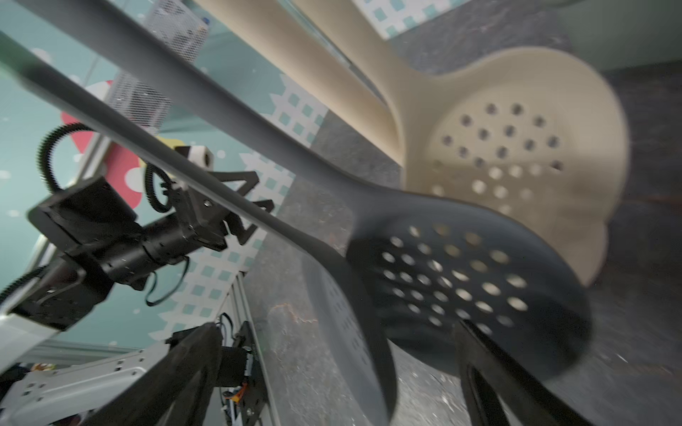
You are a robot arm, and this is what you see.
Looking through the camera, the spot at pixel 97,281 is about 28.1 cm away.
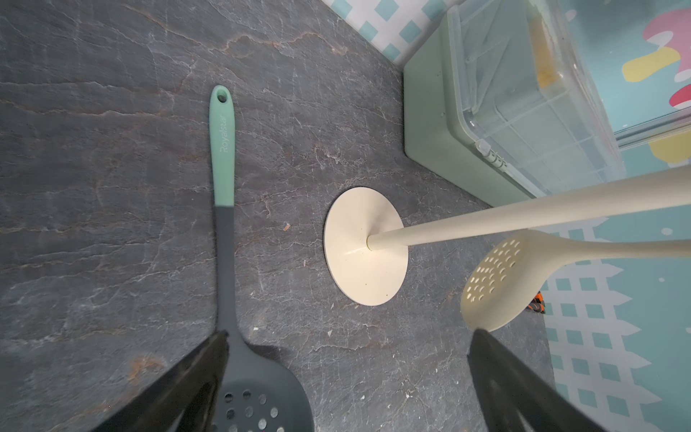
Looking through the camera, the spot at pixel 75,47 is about 17.9 cm away.
